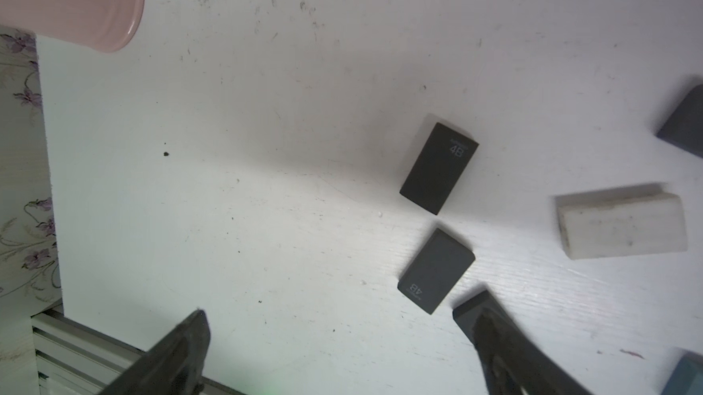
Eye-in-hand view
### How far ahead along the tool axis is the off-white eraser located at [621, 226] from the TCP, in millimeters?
The off-white eraser located at [621, 226]: 41mm.

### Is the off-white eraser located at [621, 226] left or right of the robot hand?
Should be right.

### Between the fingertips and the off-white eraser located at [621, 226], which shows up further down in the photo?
In the photo, the fingertips appear further down.

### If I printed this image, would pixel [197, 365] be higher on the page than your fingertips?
No.

